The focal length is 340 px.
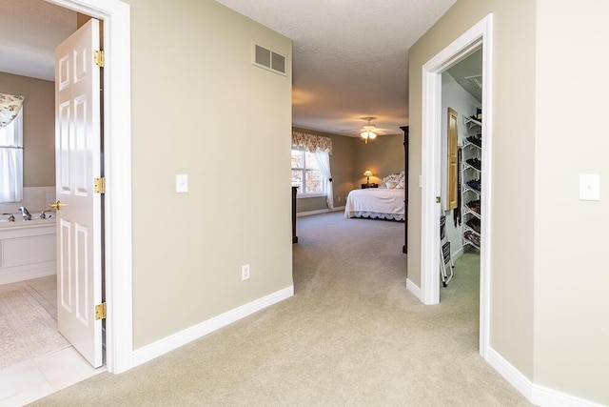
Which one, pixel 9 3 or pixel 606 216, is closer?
pixel 606 216

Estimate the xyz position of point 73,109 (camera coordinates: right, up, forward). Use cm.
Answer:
(-144, 59, 211)

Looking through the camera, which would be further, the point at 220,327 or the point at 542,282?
the point at 220,327

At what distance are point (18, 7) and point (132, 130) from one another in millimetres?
1766

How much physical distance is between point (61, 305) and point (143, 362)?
850 mm

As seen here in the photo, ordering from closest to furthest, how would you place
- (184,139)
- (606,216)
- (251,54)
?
(606,216)
(184,139)
(251,54)

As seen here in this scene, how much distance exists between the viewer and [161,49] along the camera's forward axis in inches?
81.8

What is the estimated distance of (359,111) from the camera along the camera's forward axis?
6.88m

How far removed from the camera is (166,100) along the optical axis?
2.11 metres

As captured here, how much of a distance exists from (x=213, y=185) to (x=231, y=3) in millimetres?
1315

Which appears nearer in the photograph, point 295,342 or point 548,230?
point 548,230

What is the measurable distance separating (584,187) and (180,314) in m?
2.35

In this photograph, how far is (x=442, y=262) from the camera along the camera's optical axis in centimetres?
332

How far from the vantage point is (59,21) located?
2.85 m

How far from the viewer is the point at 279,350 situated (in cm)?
217

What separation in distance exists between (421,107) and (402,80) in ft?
5.72

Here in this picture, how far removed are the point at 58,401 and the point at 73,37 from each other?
81.0 inches

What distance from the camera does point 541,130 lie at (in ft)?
5.34

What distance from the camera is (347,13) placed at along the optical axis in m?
2.62

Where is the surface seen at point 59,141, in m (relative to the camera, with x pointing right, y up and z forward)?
(-1.66, 0.42, 2.29)

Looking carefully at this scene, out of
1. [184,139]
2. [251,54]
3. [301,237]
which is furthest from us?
[301,237]

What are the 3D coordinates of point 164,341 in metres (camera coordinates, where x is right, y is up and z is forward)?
(-0.89, -0.87, 2.15)

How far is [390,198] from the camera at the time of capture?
8.30m
